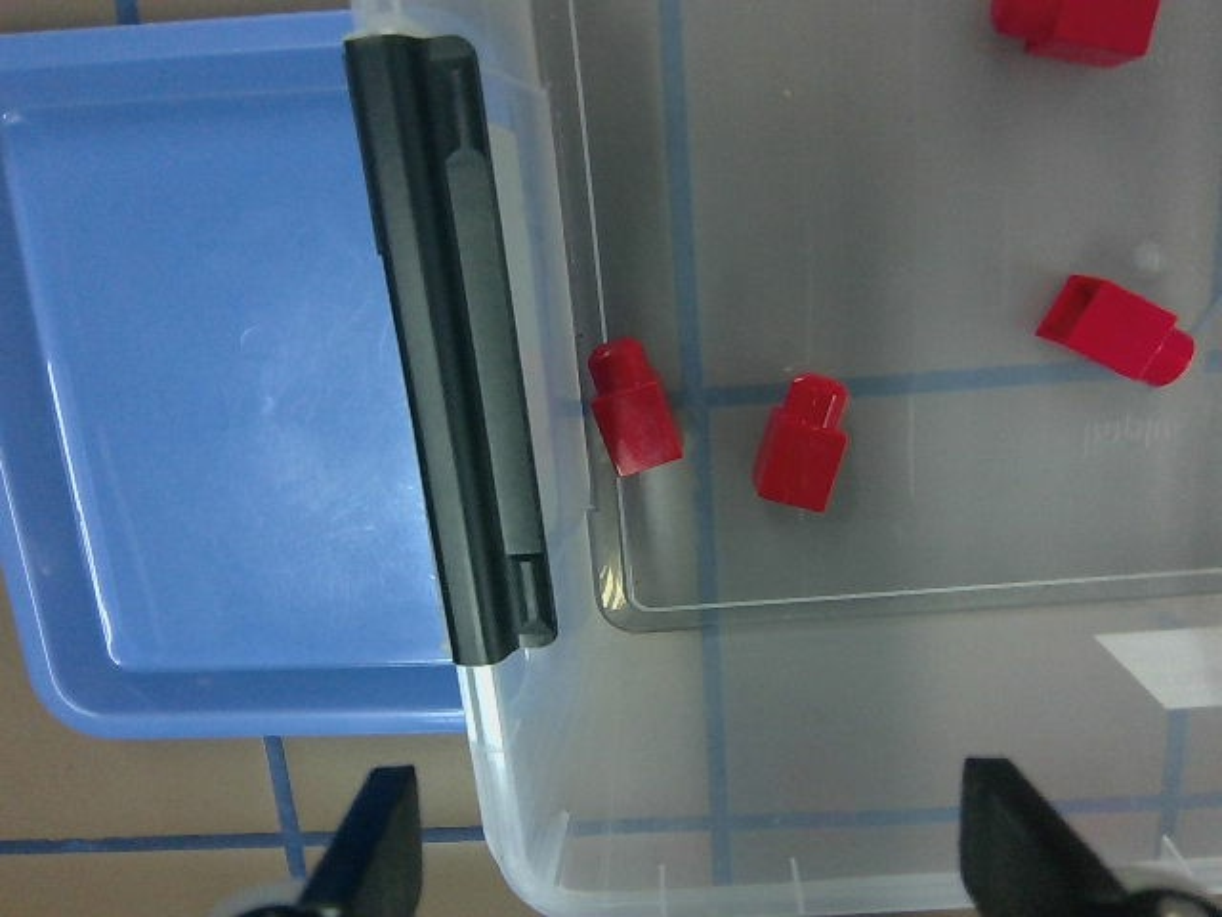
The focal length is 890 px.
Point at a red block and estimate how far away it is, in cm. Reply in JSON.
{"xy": [804, 444], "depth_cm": 38.4}
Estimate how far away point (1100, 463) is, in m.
0.419
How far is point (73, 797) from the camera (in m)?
0.493
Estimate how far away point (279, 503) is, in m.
0.442
